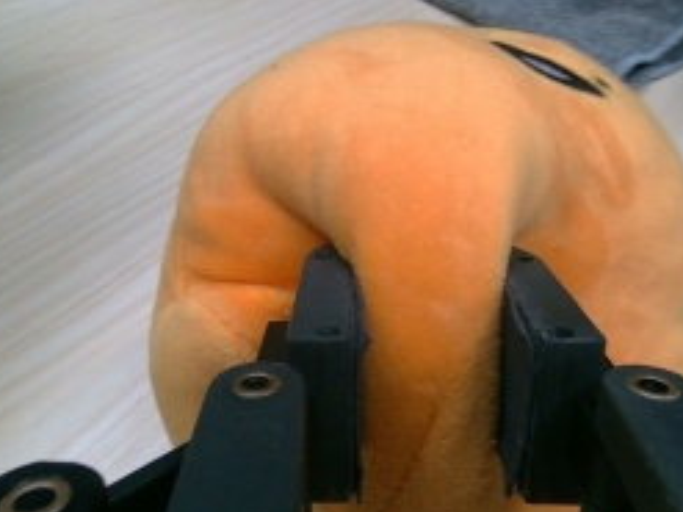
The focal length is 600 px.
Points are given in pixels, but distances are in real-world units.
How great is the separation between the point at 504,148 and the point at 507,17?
32.1 cm

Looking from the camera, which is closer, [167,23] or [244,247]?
[244,247]

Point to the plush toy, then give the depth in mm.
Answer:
(429,167), 92 mm

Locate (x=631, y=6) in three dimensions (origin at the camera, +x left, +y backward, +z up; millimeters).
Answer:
(-184, -372, 157)

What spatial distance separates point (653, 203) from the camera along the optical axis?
0.13m

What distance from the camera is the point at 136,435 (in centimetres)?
18.9

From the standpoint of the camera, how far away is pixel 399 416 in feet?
0.29

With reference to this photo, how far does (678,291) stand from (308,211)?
0.292 ft

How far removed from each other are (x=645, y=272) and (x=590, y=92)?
0.160 feet

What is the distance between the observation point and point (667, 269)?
0.431ft

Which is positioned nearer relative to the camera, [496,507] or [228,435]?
[228,435]

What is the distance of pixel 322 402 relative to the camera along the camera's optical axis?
0.253 ft

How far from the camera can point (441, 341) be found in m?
0.09

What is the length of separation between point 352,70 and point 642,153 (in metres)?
0.07

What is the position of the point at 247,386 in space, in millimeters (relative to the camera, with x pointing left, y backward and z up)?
(11, -72, -16)

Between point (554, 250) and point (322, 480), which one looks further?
point (554, 250)

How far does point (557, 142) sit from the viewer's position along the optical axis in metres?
0.12

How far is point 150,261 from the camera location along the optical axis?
238mm
